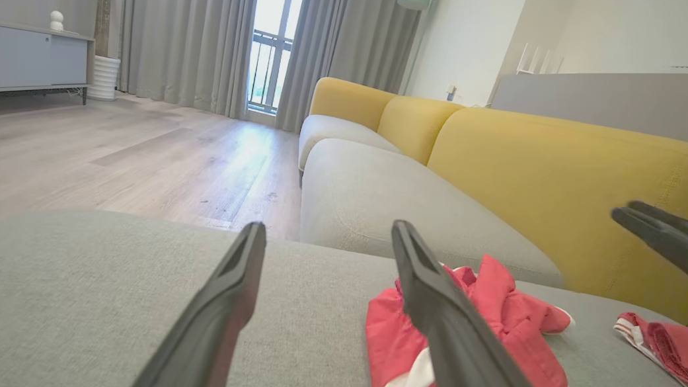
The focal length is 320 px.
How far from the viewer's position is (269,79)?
3634 mm

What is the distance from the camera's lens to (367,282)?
379 millimetres

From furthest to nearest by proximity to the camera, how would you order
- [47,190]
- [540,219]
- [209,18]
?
[209,18] → [47,190] → [540,219]

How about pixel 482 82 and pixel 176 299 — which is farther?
pixel 482 82

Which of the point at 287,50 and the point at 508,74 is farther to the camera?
the point at 287,50

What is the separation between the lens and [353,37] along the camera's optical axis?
136.20 inches

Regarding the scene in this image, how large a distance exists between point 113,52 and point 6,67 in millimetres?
1429

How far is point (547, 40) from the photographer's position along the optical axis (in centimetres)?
180.4

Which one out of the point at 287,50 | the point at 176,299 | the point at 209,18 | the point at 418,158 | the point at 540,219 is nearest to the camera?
the point at 176,299

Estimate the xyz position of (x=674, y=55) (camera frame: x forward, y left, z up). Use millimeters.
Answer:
(1211, -1230, 516)

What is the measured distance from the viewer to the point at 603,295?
71.1cm

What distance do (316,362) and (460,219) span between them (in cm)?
63.8

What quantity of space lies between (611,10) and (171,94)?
11.827 feet

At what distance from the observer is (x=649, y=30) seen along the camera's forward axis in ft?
4.35

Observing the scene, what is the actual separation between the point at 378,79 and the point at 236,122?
1.61 m

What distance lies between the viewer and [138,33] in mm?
3149

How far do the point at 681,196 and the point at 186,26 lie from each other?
3.85 metres

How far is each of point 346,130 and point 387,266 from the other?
63.59 inches

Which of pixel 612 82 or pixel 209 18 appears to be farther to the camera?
pixel 209 18

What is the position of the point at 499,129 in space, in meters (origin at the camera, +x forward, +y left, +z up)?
(1.223, -0.574, 0.235)

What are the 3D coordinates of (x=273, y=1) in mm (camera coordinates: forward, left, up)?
(3414, 739, 2025)

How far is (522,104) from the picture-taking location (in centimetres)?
161.0

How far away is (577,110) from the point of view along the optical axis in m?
1.27
